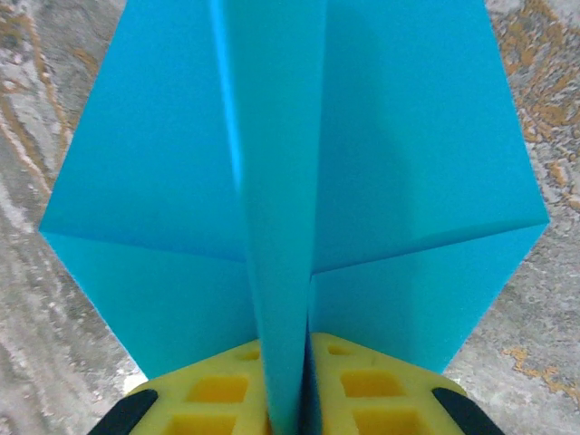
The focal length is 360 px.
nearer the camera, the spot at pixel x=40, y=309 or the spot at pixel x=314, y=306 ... The spot at pixel x=314, y=306
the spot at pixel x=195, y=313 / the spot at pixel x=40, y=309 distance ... 0.061 meters
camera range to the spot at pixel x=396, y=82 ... 0.073 meters
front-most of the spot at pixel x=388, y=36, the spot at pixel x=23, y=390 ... The spot at pixel x=388, y=36
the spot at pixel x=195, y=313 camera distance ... 0.076 meters
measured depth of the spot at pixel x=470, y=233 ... 0.074 meters
